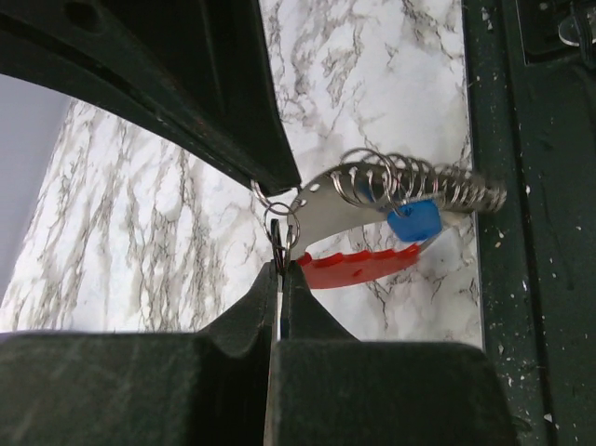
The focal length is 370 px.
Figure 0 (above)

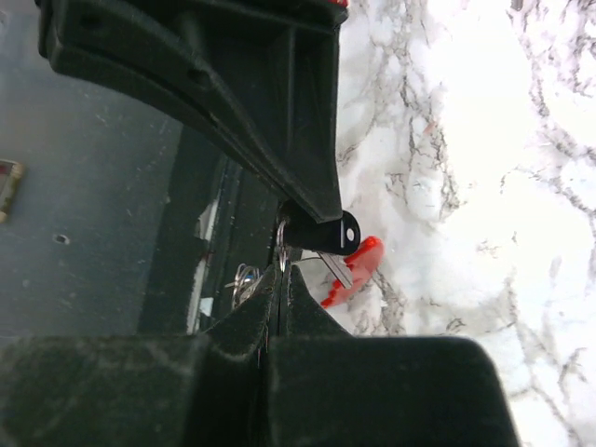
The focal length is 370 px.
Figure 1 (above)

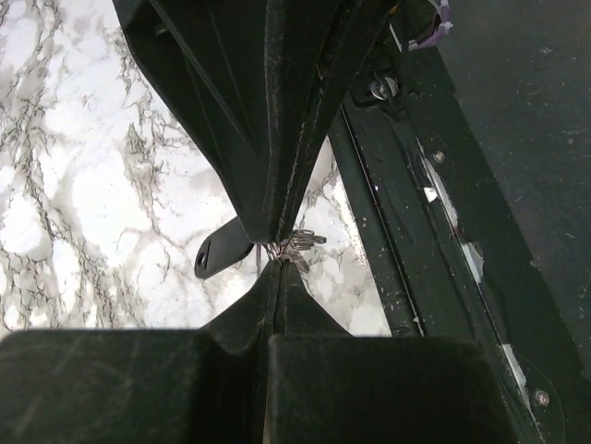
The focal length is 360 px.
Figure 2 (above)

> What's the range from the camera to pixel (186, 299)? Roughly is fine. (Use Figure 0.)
About 36 cm
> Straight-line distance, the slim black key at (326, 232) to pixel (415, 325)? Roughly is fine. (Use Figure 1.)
About 14 cm
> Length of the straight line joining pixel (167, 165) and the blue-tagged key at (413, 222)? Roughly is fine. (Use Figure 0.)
About 37 cm
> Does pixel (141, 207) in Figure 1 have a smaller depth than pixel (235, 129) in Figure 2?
Nope
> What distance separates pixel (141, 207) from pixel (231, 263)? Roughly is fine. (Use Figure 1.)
About 13 cm
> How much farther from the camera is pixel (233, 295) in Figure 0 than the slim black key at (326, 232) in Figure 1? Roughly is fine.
16 cm
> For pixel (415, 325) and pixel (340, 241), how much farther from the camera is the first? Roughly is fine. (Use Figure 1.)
About 9 cm
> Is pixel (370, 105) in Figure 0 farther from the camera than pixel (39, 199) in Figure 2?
Nope
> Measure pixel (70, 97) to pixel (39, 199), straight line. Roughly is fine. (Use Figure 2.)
About 13 cm
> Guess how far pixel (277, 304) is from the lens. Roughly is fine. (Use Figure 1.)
About 10 cm
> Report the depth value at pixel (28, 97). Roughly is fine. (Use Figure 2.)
About 42 cm
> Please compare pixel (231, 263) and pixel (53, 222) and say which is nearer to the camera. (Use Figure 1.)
Pixel (231, 263)
